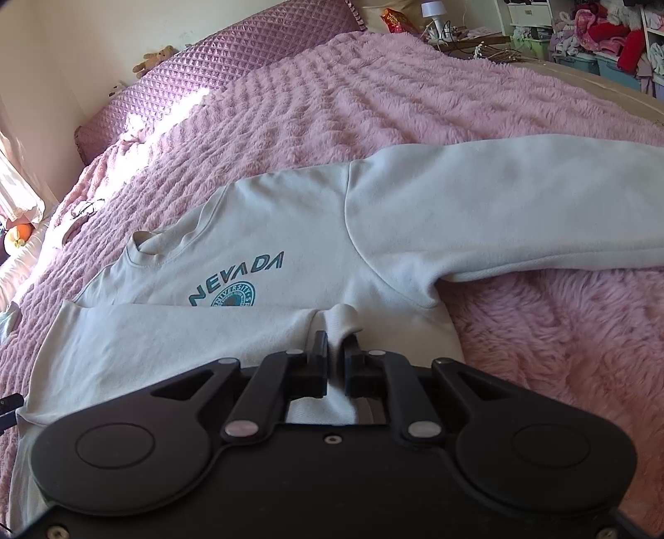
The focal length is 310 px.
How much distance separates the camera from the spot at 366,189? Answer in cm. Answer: Roughly 27.2 cm
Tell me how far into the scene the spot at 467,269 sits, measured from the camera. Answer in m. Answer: Roughly 0.142 m
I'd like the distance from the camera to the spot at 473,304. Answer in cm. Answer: Roughly 14.6 cm
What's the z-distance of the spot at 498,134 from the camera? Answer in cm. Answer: Roughly 25.4 cm
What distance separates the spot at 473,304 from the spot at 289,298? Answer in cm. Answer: Roughly 11.8 cm
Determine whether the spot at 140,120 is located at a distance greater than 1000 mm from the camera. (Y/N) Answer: Y
